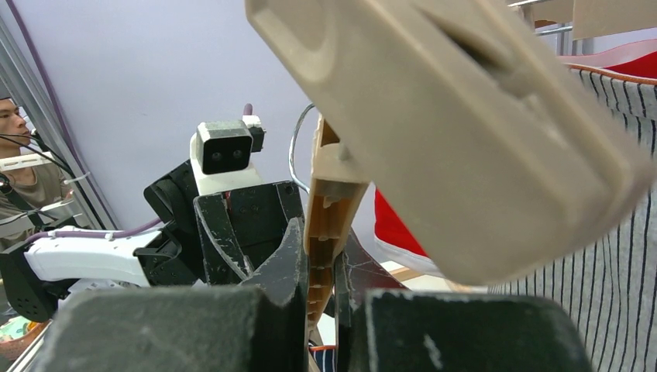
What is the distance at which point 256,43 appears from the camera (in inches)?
24.73

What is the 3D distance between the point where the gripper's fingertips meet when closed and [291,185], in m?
0.156

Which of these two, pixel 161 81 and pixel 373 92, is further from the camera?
pixel 161 81

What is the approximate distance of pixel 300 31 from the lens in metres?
0.070

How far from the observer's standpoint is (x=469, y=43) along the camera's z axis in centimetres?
5.7

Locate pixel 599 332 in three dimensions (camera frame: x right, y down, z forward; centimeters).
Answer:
(20.6, 10.9, 25.1)

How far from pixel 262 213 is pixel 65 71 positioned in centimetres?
60.0

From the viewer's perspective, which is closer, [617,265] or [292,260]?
[292,260]

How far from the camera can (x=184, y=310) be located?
3.3 centimetres

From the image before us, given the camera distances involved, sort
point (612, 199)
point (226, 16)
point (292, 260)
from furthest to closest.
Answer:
point (226, 16)
point (292, 260)
point (612, 199)

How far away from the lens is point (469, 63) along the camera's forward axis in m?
0.055

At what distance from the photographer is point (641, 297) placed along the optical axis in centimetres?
21.4

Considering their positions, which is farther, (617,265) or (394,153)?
(617,265)

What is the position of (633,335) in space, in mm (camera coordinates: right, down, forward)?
(210, 102, 228)

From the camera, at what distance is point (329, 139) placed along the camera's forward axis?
8.3 centimetres

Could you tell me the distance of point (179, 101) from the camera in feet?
2.158

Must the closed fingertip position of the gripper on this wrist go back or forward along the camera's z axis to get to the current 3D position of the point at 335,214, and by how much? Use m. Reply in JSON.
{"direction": "back", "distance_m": 0.052}

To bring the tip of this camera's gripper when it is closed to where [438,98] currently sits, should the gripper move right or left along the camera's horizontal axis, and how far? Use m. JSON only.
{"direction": "right", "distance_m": 0.021}

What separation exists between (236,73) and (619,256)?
623 millimetres

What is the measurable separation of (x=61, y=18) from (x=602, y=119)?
0.799 meters

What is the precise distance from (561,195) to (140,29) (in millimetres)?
730

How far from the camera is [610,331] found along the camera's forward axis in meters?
0.242

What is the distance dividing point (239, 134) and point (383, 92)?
0.760 feet

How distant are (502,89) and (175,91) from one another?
2.289 ft

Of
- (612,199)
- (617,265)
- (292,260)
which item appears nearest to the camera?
(612,199)

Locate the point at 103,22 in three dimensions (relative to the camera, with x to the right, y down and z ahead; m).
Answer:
(-0.403, -0.296, 0.598)

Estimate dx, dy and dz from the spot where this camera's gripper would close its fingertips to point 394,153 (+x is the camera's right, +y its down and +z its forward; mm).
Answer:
(15, -23, -83)
